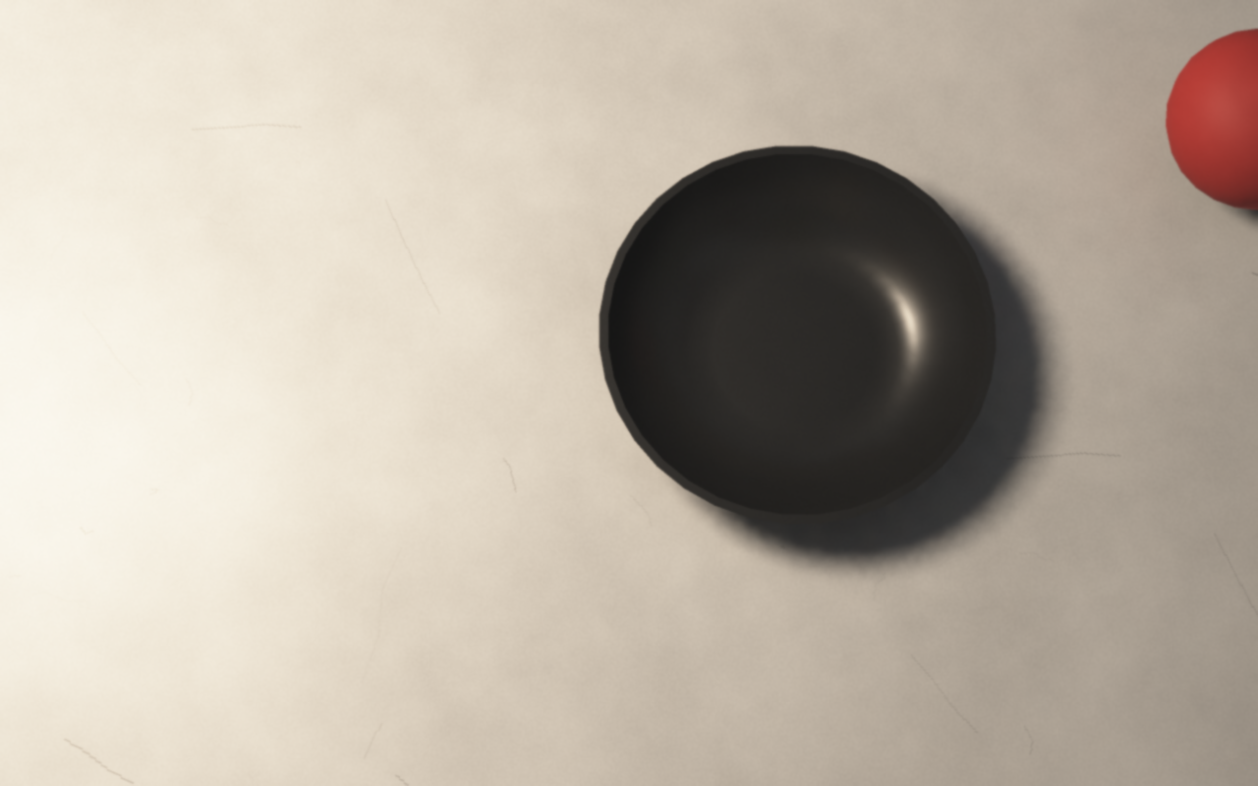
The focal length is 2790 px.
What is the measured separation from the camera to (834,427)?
921 mm

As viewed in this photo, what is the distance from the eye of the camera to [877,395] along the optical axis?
0.93 m

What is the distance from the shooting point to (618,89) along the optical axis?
3.149 ft

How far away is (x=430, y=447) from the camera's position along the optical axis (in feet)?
3.03

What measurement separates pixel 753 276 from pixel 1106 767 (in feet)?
0.65

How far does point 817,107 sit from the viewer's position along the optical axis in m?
0.96

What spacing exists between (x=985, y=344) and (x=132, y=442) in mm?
283

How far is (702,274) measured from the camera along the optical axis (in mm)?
935

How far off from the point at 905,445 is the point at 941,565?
0.04 metres

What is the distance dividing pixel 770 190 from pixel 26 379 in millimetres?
256

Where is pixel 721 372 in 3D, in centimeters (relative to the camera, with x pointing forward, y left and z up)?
(92.7, -3.1, 0.7)

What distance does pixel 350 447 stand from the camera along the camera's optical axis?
924mm

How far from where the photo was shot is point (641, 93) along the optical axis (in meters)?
0.96

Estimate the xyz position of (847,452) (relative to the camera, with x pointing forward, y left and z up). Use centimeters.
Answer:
(91.7, -7.2, -2.0)
